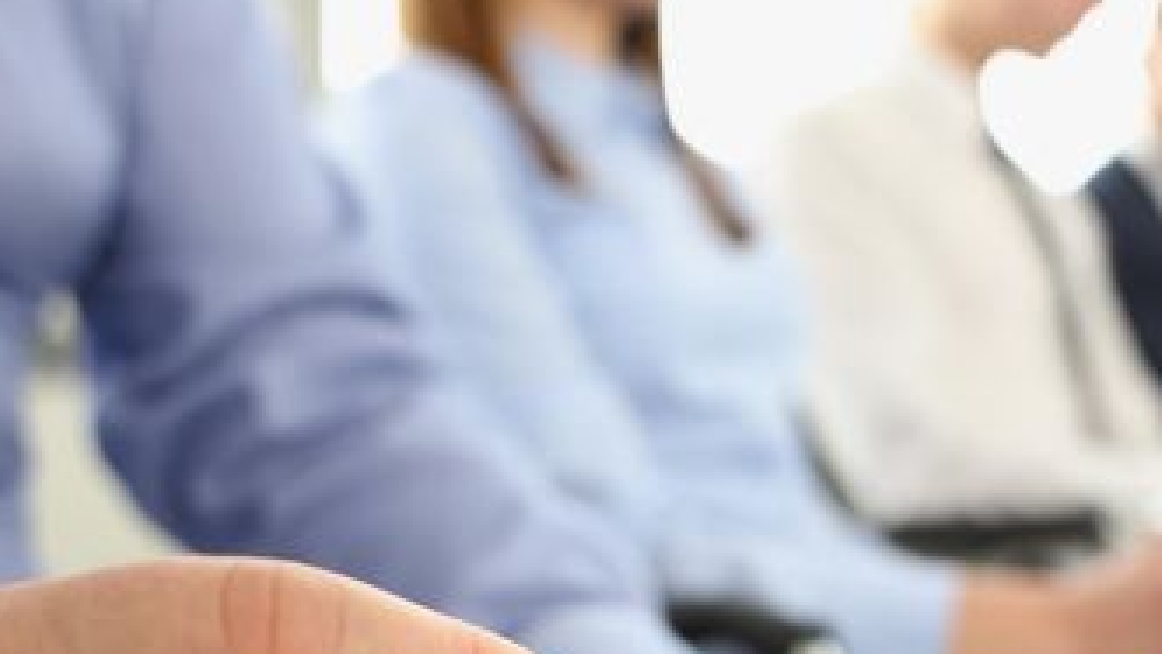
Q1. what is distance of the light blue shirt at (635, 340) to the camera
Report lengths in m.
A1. 1.563 m

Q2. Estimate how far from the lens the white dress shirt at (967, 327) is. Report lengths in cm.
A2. 227.4 cm

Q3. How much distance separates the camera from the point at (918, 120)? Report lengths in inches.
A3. 91.6 in

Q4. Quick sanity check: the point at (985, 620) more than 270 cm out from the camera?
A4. No

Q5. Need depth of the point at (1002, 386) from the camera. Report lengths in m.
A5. 2.271 m

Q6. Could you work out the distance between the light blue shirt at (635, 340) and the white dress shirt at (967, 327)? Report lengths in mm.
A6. 766 mm

